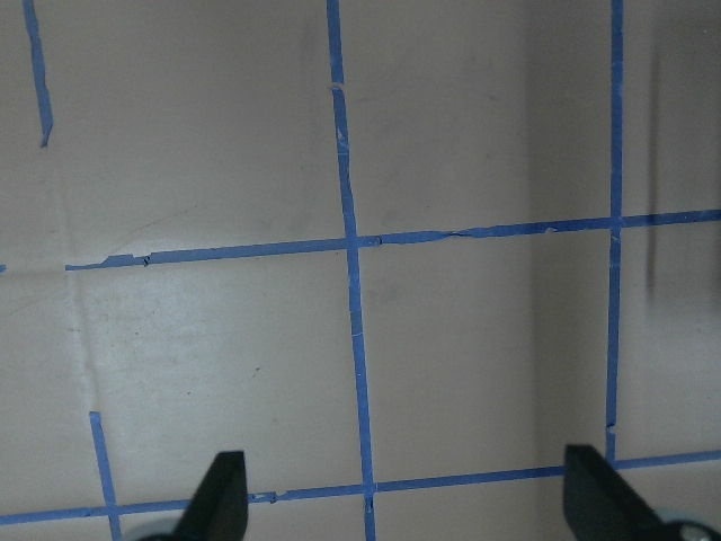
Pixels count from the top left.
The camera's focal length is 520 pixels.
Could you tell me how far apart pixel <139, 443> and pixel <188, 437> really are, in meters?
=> The segment joining pixel <139, 443> and pixel <188, 437> has a length of 0.046m.
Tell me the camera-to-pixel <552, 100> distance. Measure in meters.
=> Pixel <552, 100> lies at roughly 0.447m from the camera.
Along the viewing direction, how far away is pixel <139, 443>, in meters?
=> The depth of pixel <139, 443> is 0.487m.
